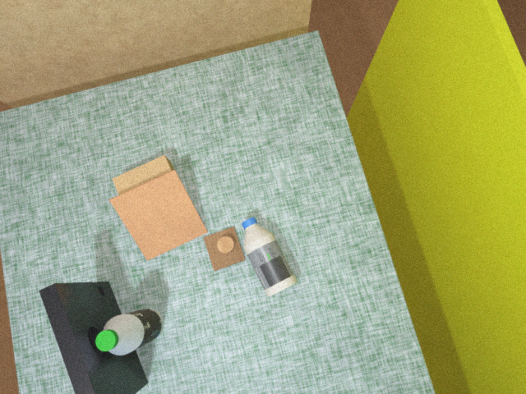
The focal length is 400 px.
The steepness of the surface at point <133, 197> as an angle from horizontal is 35 degrees.
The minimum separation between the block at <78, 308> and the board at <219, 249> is 20.3 centimetres.
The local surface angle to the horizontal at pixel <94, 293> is 88 degrees.
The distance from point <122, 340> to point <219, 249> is 24.7 centimetres.
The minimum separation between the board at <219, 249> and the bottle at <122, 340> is 13.6 centimetres.
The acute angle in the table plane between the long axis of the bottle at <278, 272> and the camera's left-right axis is 63 degrees.
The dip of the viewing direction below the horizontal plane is 79 degrees.
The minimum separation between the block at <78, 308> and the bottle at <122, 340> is 0.8 centimetres.
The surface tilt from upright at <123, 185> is 90 degrees.
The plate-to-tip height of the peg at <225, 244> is 1.7 centimetres.
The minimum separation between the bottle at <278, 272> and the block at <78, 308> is 27.7 centimetres.
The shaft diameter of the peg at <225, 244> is 3.3 centimetres.
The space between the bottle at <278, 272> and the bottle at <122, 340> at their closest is 20.6 centimetres.
